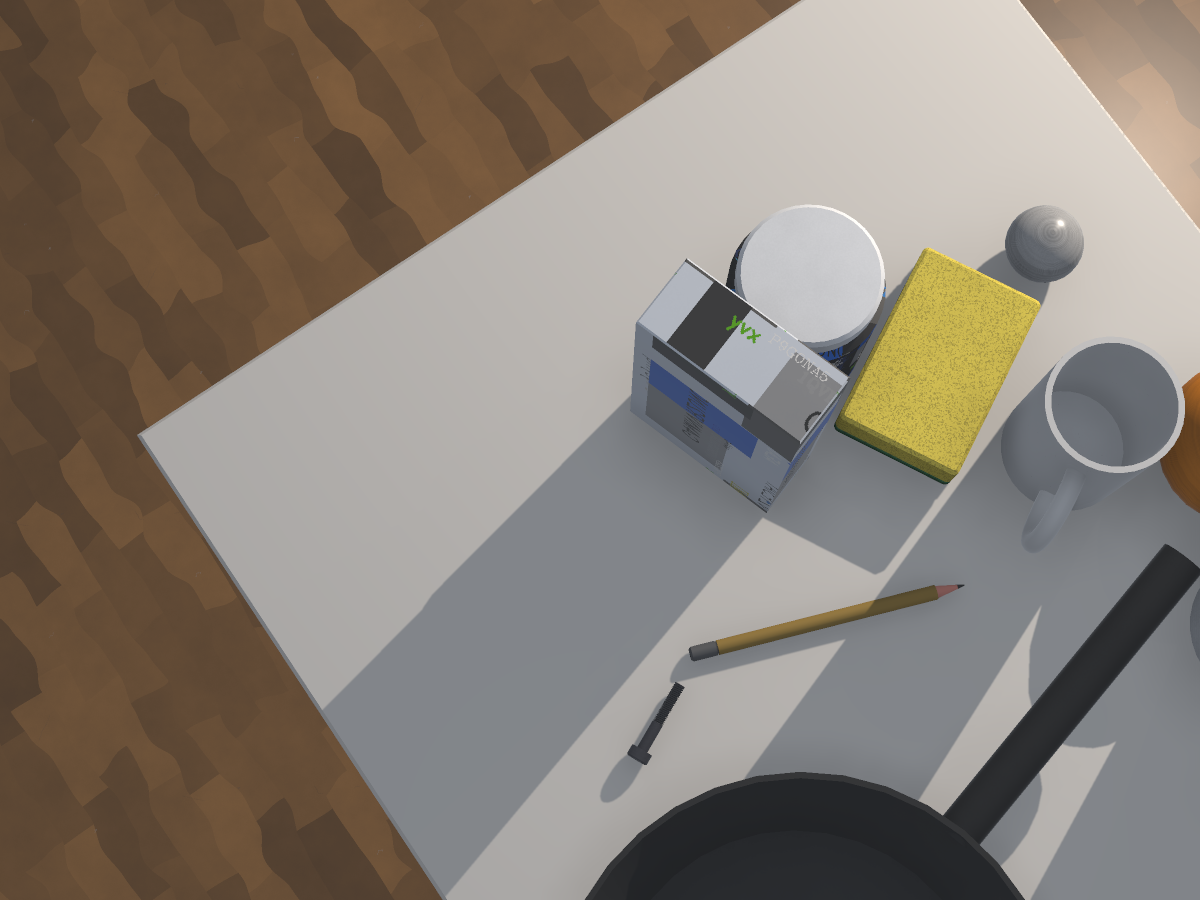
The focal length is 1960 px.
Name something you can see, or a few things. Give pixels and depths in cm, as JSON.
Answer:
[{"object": "ball", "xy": [1044, 243], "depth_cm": 99.1}, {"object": "bolt", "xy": [655, 727], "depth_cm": 97.2}]

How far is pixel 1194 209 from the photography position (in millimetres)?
1963

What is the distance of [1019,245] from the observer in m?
0.998

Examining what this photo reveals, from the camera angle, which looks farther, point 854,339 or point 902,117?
point 902,117

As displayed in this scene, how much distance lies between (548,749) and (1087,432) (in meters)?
0.320

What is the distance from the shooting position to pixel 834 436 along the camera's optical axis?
1010 mm

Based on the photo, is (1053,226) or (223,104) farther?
(223,104)

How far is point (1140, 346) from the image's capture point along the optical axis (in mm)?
914

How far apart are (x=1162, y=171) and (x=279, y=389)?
48.44 inches

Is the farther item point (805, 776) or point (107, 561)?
point (107, 561)

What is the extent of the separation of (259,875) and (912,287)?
1.078 metres

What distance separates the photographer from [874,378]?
3.235 feet

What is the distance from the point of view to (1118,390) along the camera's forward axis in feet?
3.204

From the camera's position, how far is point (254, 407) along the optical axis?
1.013 m

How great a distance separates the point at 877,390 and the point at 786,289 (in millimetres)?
105

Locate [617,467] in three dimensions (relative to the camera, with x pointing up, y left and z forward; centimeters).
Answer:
(-0.9, -0.9, 100.7)

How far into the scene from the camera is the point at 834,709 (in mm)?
982

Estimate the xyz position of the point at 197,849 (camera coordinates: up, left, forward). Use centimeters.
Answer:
(-37.5, 37.8, 183.8)
